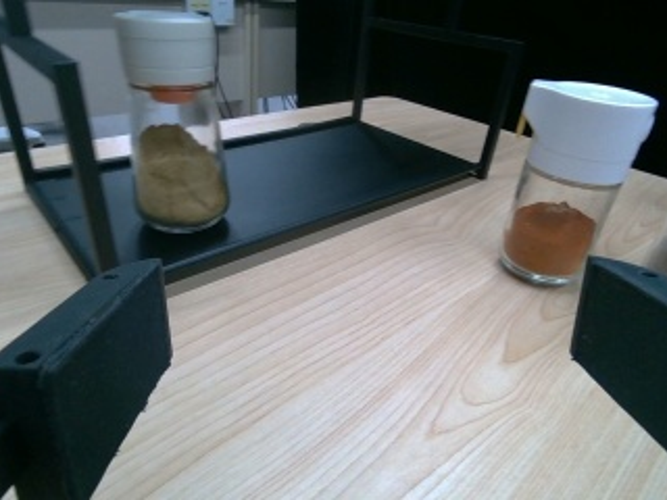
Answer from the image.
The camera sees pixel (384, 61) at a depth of 133 cm.
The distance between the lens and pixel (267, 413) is 23 cm.
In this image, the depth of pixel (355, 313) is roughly 31 cm.
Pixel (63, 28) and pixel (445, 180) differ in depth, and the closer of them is pixel (445, 180).
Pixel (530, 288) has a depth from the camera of 35 cm.
